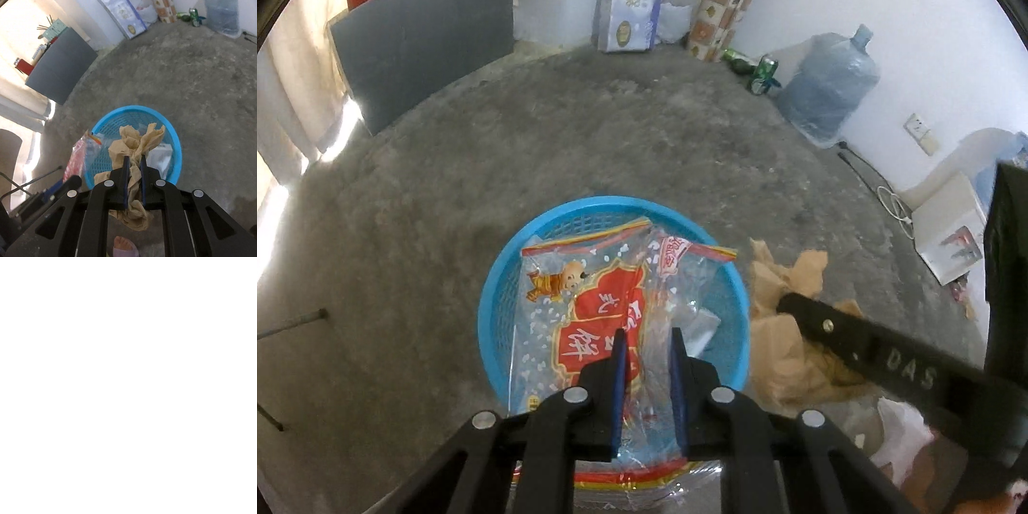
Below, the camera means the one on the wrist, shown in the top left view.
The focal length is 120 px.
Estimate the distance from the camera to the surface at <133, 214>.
2.8 inches

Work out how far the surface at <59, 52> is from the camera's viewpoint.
26.0 inches

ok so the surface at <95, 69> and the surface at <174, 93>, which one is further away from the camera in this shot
The surface at <95, 69>

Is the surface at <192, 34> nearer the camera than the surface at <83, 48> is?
Yes

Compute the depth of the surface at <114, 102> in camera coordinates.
24.3 inches

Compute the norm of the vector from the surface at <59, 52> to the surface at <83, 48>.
7.9 inches

